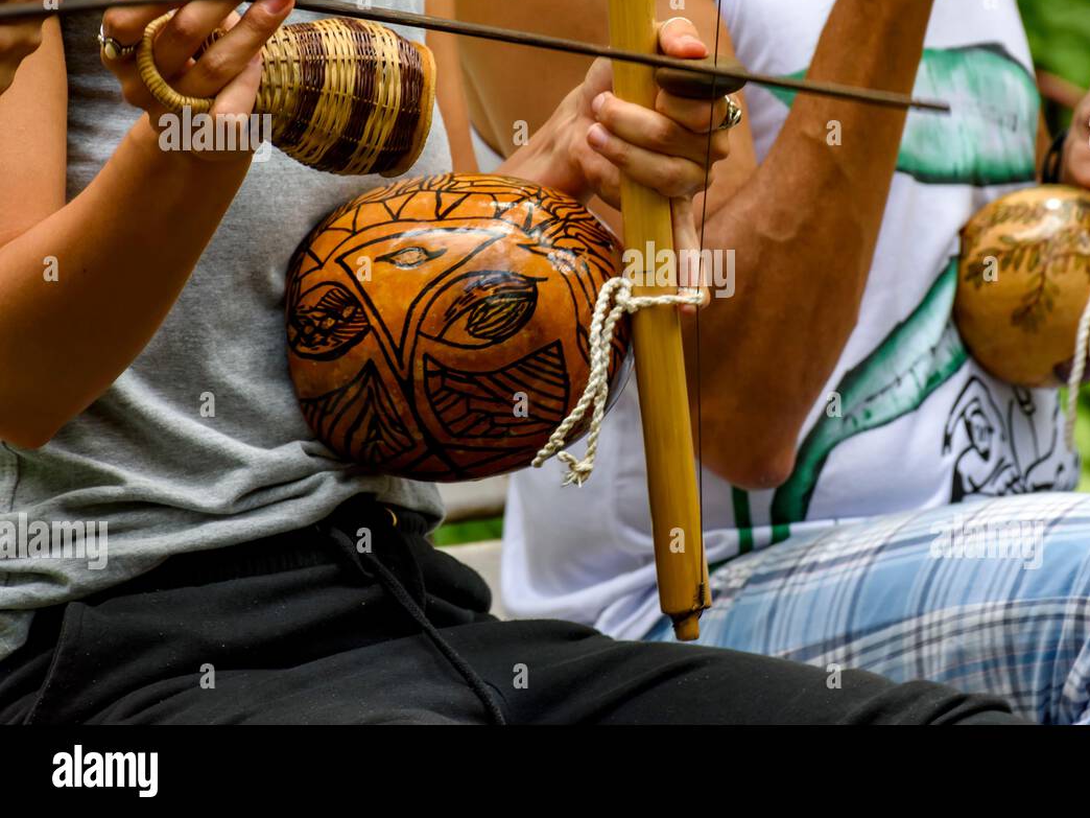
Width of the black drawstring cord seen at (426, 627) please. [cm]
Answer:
0.6 cm
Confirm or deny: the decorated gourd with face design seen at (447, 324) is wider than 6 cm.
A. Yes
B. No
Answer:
A
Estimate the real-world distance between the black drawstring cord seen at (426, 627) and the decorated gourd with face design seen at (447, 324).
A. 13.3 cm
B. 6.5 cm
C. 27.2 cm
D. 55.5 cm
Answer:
A
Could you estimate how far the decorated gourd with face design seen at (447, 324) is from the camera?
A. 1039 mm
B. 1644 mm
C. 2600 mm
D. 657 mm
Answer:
A
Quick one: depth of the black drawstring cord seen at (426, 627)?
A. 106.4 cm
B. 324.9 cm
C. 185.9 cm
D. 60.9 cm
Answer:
A
